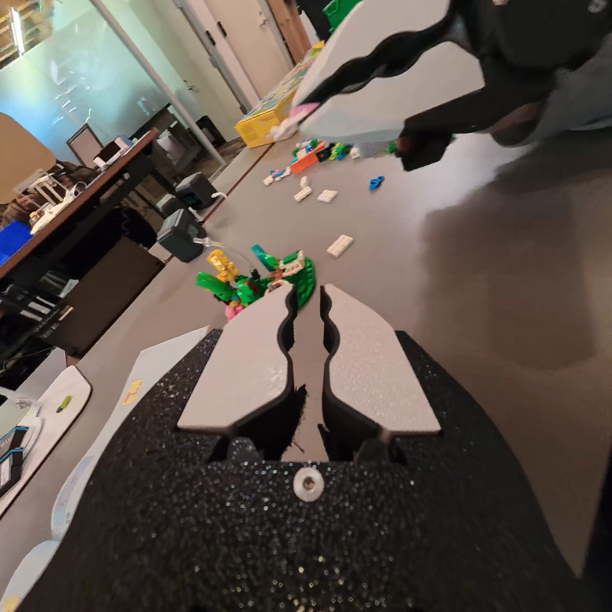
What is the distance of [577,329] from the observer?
5.16 inches

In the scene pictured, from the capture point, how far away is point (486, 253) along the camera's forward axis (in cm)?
18.0

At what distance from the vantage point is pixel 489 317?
0.510 feet

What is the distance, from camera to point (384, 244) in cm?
23.6

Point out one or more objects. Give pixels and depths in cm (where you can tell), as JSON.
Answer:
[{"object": "yellow box", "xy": [268, 122]}, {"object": "table", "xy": [430, 265], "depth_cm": 19.7}, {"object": "green build", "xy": [265, 281]}]

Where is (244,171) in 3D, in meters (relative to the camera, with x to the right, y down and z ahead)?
(-0.144, -0.316, 0.601)

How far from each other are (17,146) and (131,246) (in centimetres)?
121.0

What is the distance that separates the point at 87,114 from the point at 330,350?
13.893 feet

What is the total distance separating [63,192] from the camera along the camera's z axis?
1482 millimetres

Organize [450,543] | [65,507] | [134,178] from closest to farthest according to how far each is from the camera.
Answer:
1. [450,543]
2. [65,507]
3. [134,178]

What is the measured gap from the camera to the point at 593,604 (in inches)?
1.57

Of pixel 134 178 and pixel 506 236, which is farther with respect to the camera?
pixel 134 178

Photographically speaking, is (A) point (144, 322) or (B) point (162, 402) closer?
(B) point (162, 402)

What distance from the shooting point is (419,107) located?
12.8 cm

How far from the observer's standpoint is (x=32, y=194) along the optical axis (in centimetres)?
140.5

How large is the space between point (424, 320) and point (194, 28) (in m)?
5.09

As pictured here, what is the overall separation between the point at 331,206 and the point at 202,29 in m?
4.82

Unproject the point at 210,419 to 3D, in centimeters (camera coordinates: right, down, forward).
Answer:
(-2.4, 2.9, 6.5)
